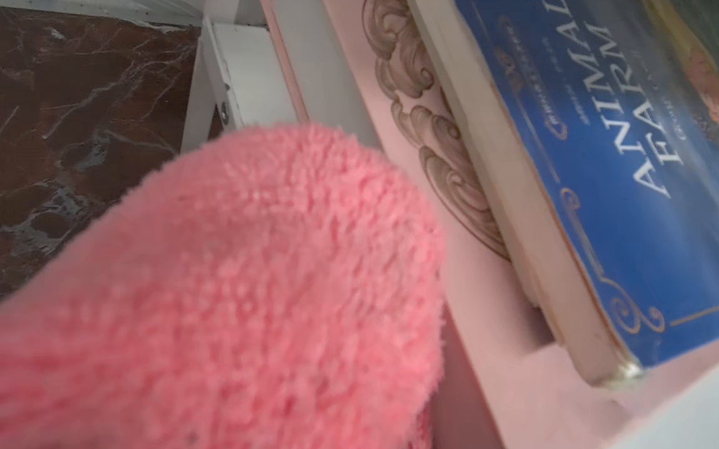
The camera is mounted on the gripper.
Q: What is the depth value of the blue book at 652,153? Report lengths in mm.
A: 130 millimeters.
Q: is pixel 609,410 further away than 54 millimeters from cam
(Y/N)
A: Y.
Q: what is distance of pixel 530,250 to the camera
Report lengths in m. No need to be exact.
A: 0.10 meters.
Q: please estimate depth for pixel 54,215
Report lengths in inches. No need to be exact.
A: 10 inches.
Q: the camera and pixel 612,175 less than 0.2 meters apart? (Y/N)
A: Y.
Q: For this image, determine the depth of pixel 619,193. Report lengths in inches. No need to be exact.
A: 4 inches.
